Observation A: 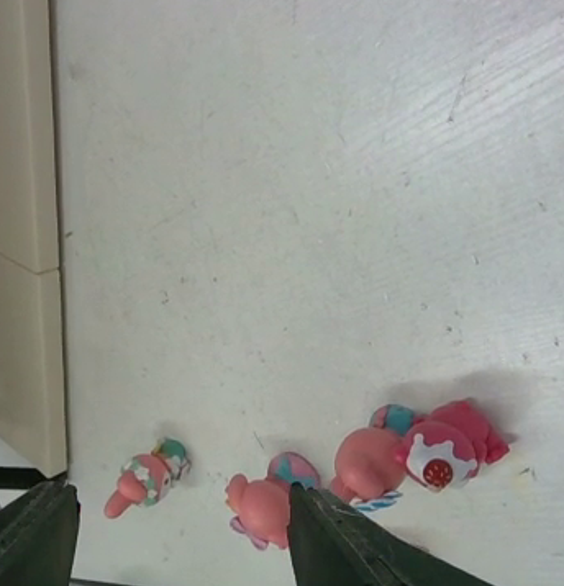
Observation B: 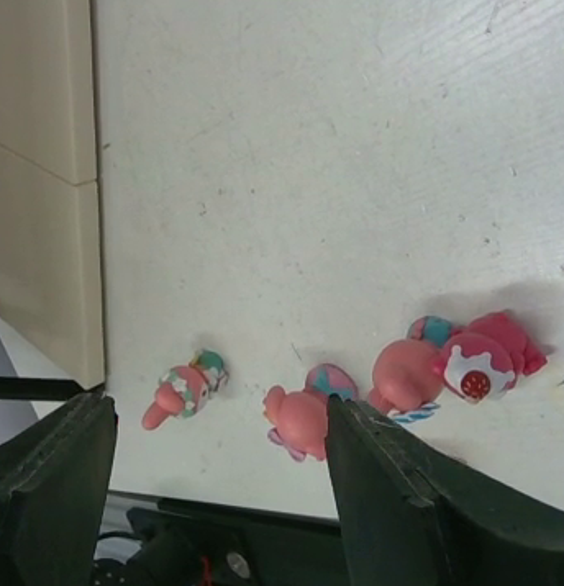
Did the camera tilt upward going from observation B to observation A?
yes

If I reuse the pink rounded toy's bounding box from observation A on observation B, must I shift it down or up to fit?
up

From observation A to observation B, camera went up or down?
down

